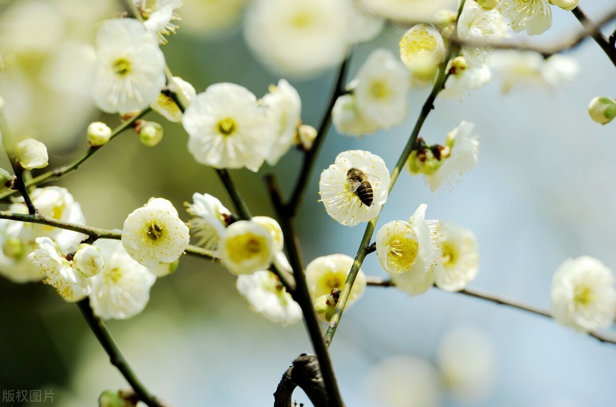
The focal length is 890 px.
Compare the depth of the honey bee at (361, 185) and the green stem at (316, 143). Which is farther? The honey bee
